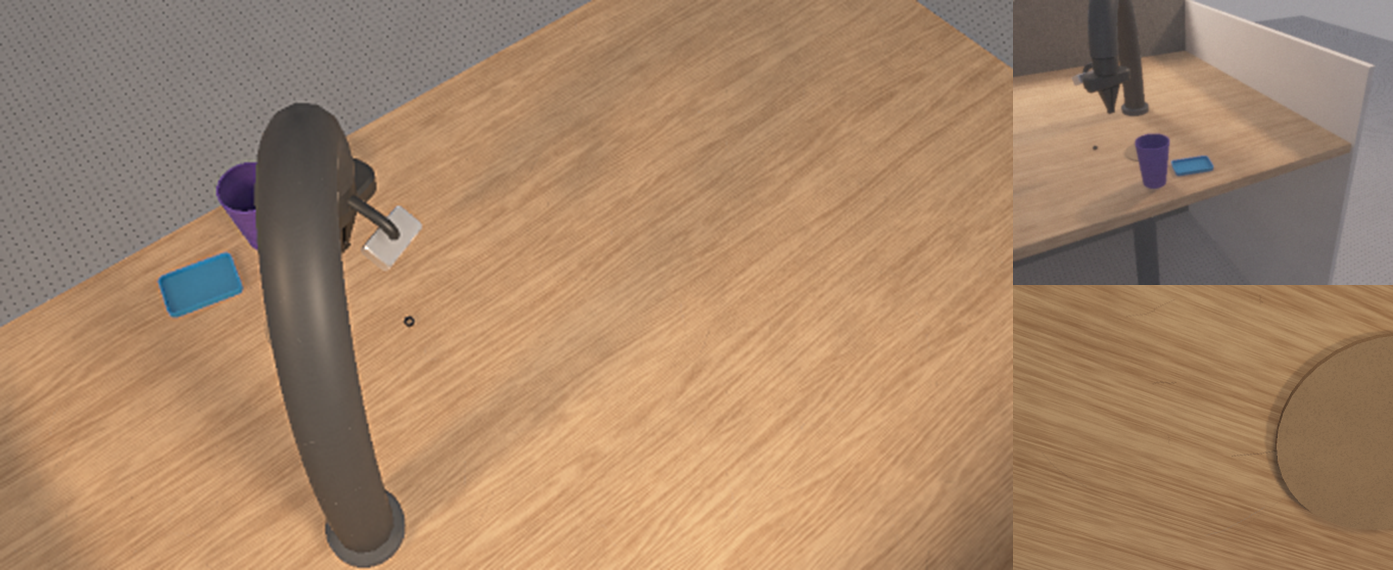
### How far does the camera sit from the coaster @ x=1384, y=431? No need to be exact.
approx. 210 millimetres

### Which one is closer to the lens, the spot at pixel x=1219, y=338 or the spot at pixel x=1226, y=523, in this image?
the spot at pixel x=1219, y=338

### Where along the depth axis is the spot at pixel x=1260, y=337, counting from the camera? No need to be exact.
approx. 197 millimetres

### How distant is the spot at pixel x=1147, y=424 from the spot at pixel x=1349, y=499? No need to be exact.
approx. 105 millimetres

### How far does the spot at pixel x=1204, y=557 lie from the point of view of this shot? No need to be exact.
approx. 255 millimetres

